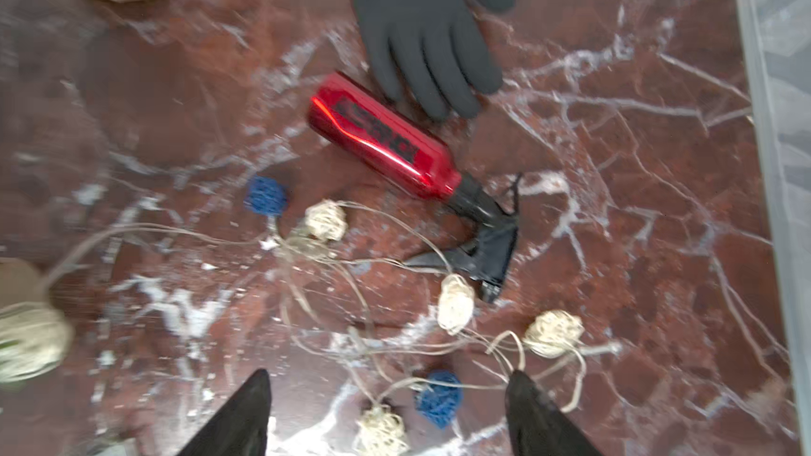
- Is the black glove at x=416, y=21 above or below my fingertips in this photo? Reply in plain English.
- In the photo, the black glove at x=416, y=21 is above the fingertips.
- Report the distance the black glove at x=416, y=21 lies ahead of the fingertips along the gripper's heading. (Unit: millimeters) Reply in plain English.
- In the pointing direction, the distance still to close between the jaws and the black glove at x=416, y=21 is 232 millimeters.
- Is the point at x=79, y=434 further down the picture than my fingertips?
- Yep.
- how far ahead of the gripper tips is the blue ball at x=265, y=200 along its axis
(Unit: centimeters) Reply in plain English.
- Depth-wise, along the approach, the blue ball at x=265, y=200 lies in front of the fingers by 15.1 centimeters.
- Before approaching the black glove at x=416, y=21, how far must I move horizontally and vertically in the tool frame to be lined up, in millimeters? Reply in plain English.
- The sideways and vertical offset from the gripper's axis to the black glove at x=416, y=21 is 23 millimeters right and 95 millimeters up.
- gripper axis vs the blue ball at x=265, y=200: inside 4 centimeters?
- Nope
